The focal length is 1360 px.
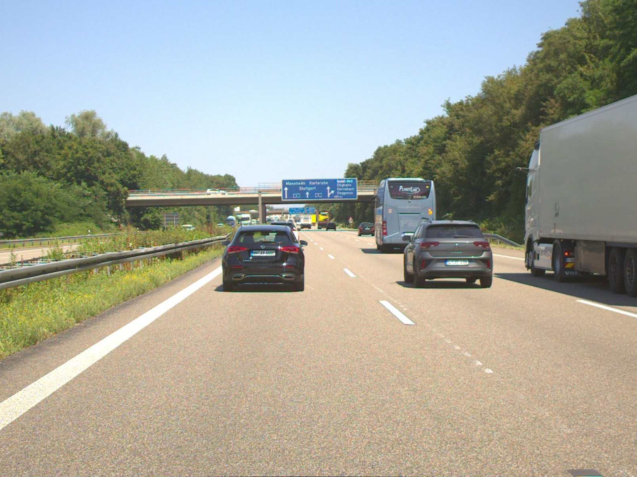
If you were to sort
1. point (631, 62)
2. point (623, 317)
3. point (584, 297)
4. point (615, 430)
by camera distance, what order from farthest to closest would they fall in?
point (631, 62), point (584, 297), point (623, 317), point (615, 430)

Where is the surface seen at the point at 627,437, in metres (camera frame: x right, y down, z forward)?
(2.21, 1.42, 9.82)

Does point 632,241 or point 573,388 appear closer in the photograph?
point 573,388

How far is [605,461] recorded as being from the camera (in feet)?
28.8

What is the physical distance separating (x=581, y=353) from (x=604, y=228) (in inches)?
578

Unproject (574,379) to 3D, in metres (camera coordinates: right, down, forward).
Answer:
(2.49, 1.36, 13.31)

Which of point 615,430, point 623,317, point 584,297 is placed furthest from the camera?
point 584,297

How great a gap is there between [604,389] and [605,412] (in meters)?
1.58

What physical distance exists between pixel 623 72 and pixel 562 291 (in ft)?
148

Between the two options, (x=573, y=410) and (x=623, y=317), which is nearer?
(x=573, y=410)

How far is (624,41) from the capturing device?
76338 mm

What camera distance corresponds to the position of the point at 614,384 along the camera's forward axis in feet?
42.5

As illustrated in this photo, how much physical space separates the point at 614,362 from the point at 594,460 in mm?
6212

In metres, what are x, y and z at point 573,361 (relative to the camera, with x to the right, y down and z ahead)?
(2.81, 1.34, 15.04)

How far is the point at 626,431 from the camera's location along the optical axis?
395 inches

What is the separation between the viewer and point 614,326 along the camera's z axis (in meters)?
19.9

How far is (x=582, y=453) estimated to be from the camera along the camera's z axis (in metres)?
9.09

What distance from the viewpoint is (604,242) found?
1206 inches

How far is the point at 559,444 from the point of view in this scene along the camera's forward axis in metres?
9.43

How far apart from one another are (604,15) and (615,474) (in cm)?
7479

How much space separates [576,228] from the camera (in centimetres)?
3316

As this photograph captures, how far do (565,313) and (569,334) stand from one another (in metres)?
4.28

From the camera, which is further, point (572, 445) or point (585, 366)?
point (585, 366)
